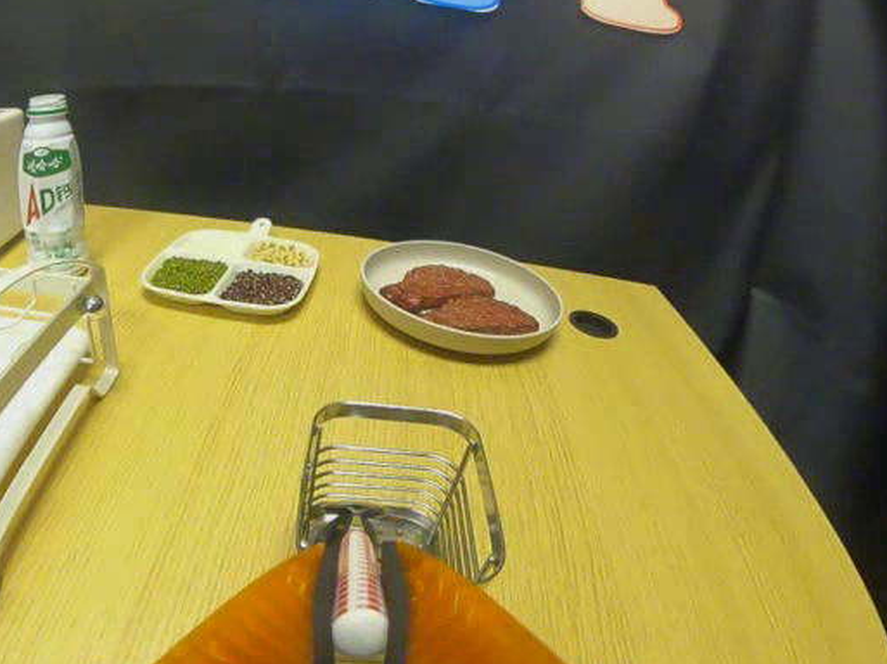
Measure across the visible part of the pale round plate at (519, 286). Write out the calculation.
True size ≈ 20.5 cm
Opposite edges: (361, 278), (561, 318)
Size in pixels = √((561 - 361)² + (318 - 278)²) = 204 px
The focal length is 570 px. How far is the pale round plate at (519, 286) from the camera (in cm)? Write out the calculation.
Distance from the camera = focal length · true size / size in pixels = 570 · 20.5 / 204 = 57.3 cm
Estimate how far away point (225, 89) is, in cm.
73.6
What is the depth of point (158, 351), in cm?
43.5
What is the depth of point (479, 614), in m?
0.10
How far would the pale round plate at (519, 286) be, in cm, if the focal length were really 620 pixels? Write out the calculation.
Distance from the camera = focal length · true size / size in pixels = 620 · 20.5 / 204 = 62.3 cm
